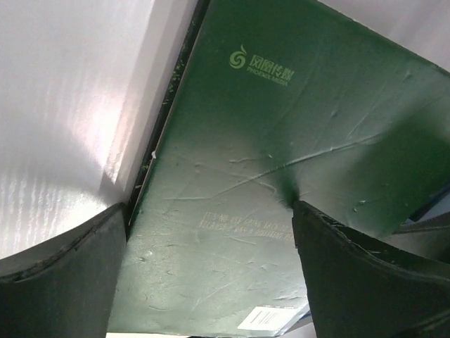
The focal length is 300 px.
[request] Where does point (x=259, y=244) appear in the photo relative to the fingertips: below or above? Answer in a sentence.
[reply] In the photo, point (x=259, y=244) is below the fingertips.
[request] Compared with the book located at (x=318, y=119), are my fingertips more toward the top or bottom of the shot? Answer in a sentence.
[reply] The fingertips are nearer the bottom of the shot than the book located at (x=318, y=119).
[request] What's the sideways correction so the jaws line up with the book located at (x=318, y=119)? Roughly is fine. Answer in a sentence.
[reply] The TCP must translate sideways to align with the book located at (x=318, y=119), by 44 mm to the right.
